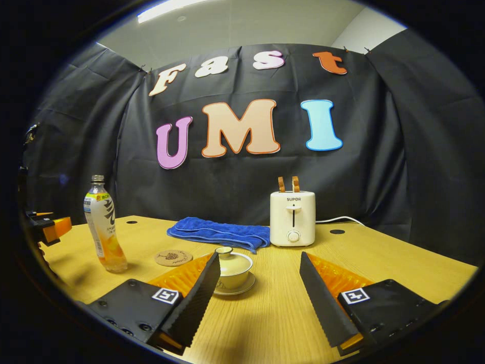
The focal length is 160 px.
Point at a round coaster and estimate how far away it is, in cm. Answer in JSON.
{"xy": [172, 257], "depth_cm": 31.5}
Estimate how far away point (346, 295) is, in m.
0.062
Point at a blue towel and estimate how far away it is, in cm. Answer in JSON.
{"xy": [193, 229], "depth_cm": 49.9}
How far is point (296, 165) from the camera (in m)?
0.744
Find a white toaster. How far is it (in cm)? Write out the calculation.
Pixel: (293, 207)
Edges: (270, 218), (315, 218)
Size in pixels = 315 - 270 = 45 px
Real size: about 12.6 cm
Distance = focal length * real size / size in pixels = 160 * 12.6 / 45 = 44.8 cm
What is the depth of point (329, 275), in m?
0.098
